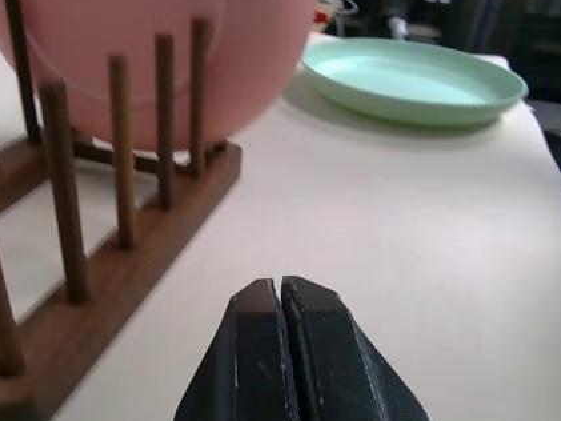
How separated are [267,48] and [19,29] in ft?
0.424

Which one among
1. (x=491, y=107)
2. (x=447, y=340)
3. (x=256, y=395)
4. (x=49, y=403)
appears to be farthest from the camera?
(x=491, y=107)

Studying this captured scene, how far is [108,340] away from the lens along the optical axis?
19.0 centimetres

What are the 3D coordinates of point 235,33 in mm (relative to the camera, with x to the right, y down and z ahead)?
(-22, -82, 252)

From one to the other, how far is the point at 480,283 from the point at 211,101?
159mm

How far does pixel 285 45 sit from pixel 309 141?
123mm

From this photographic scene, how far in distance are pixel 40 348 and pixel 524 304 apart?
208 millimetres

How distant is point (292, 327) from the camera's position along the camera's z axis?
0.079m

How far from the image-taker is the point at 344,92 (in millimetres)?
430

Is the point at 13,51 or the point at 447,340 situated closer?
the point at 447,340

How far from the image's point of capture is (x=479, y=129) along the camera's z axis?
444 millimetres

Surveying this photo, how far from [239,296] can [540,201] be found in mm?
308

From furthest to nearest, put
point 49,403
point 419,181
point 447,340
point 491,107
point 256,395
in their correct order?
point 491,107
point 419,181
point 447,340
point 49,403
point 256,395

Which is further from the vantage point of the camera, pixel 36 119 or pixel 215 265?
pixel 36 119

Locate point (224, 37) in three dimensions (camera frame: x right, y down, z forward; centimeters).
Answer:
(-2.7, -8.1, 25.3)

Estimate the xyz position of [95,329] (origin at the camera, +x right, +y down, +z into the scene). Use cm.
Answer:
(-6.6, 4.2, 18.0)

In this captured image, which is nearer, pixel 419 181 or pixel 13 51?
pixel 13 51

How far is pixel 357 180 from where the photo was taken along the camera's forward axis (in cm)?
33.8

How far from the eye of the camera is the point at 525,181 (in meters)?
0.367

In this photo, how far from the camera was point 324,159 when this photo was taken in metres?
0.360

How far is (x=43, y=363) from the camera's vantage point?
0.518ft

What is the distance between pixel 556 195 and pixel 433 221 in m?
0.104

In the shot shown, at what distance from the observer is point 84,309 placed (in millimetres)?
182
